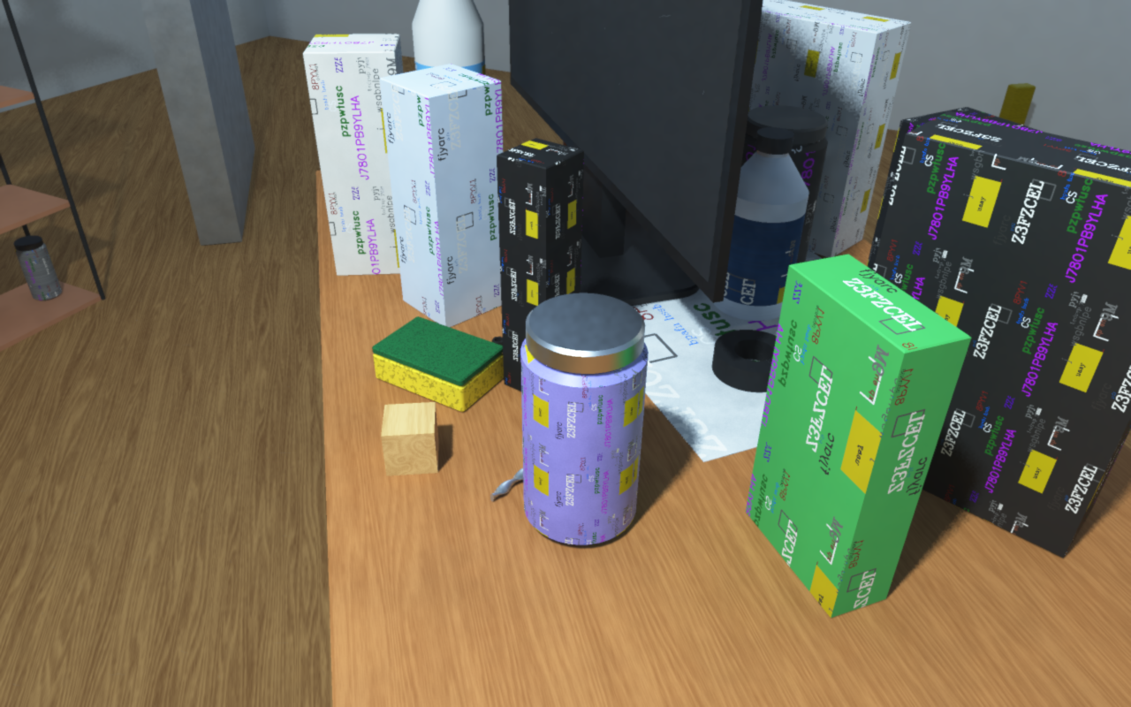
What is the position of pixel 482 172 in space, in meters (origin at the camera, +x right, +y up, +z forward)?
(-0.068, 0.148, 0.689)

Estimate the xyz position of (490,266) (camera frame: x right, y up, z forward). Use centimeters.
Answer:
(-6.5, 7.6, 73.9)

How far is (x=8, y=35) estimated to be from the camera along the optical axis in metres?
3.262

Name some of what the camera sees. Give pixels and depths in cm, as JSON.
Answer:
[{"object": "cube", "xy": [410, 438], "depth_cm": 55.9}, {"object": "box", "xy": [849, 427], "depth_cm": 42.8}]

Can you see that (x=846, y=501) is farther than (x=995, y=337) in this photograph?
No

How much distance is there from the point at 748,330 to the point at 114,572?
1.161 meters

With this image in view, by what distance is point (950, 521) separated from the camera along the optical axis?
1.785 ft

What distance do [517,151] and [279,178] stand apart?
2.429 m

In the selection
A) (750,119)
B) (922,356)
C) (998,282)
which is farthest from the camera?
(750,119)

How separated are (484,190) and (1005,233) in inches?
15.50

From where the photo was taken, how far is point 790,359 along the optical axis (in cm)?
46.6

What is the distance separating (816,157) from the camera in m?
0.754

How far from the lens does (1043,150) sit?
1.503 ft

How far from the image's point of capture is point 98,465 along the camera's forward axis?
1.576 metres

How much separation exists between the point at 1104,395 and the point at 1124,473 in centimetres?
16.6

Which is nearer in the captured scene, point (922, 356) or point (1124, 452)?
point (922, 356)

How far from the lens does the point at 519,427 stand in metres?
0.621

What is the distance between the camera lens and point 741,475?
0.580m
